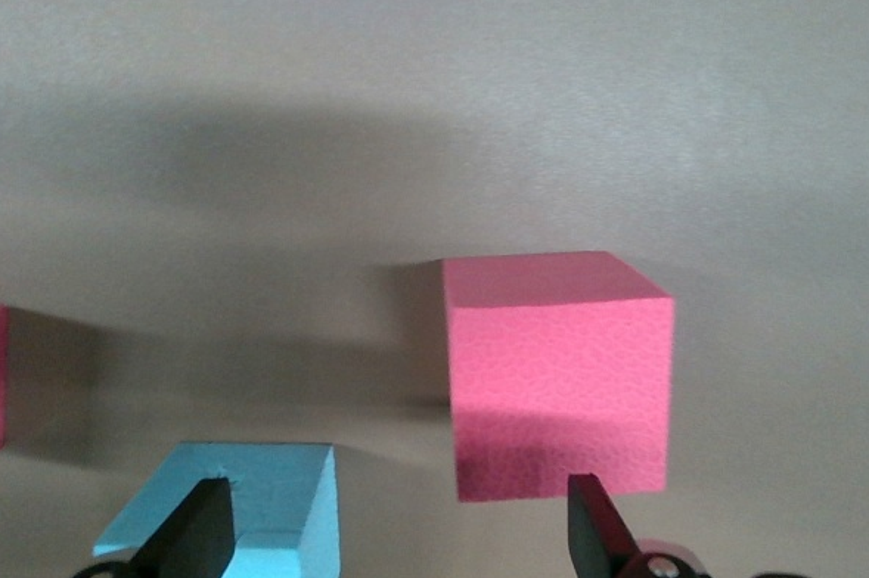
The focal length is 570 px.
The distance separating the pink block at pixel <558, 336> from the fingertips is 6.2 centimeters.
